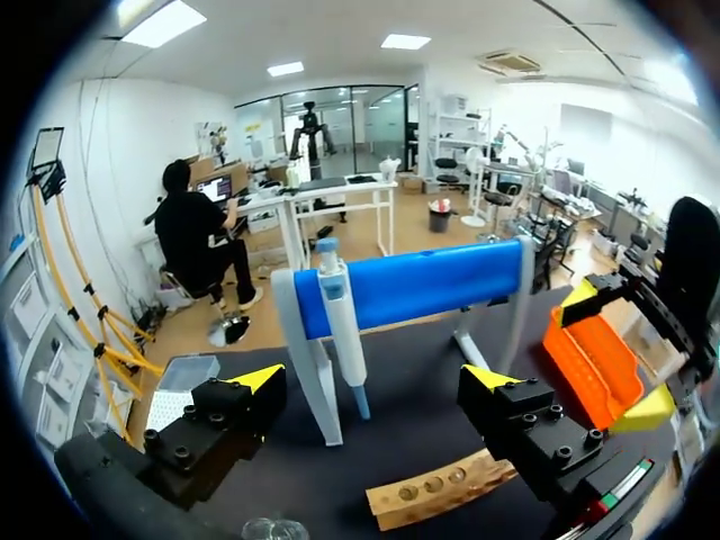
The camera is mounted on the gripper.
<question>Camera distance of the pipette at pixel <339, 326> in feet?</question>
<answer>0.6 ft</answer>
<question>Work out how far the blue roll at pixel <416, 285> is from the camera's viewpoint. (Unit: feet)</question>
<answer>0.8 ft</answer>
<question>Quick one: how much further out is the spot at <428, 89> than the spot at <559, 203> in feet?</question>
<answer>6.5 ft</answer>
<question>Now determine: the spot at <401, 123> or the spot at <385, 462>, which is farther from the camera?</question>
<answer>the spot at <401, 123></answer>
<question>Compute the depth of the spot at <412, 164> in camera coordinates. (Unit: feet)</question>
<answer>17.4 ft</answer>
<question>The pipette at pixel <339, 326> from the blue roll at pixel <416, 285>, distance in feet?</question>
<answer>0.3 ft</answer>
